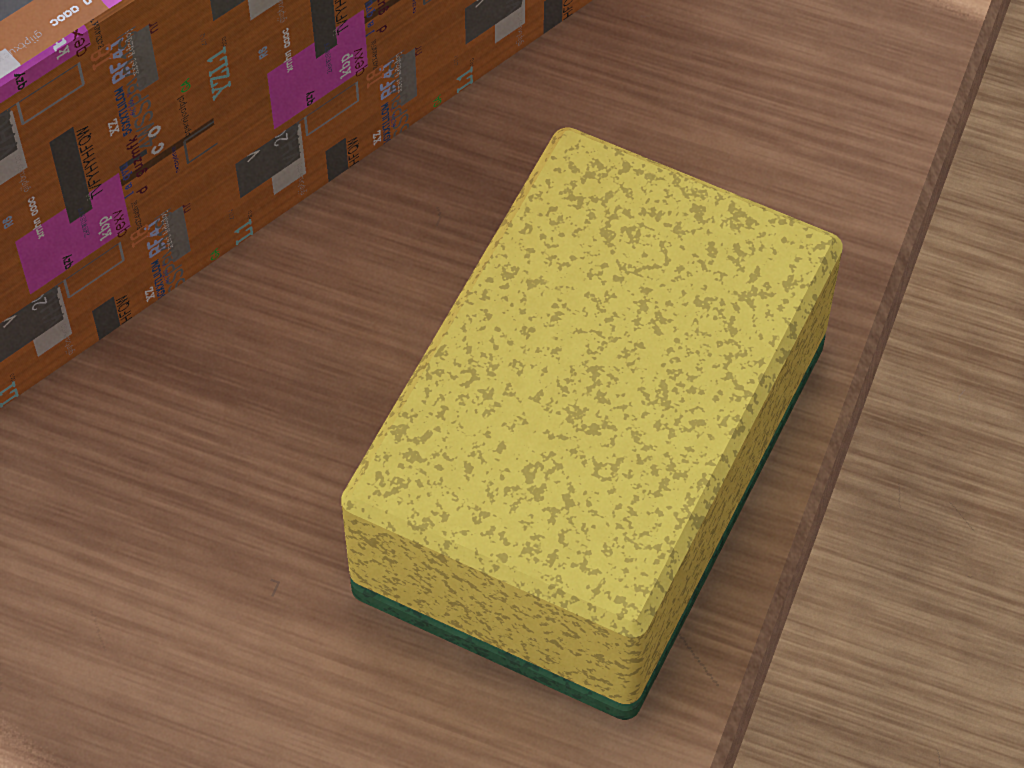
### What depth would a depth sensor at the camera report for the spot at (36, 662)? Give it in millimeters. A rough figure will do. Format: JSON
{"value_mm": 494}

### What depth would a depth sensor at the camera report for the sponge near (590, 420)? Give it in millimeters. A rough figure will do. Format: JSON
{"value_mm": 474}

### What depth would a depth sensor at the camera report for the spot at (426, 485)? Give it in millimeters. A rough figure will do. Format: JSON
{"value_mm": 468}

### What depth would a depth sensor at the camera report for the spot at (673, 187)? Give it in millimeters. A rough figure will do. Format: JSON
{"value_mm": 498}

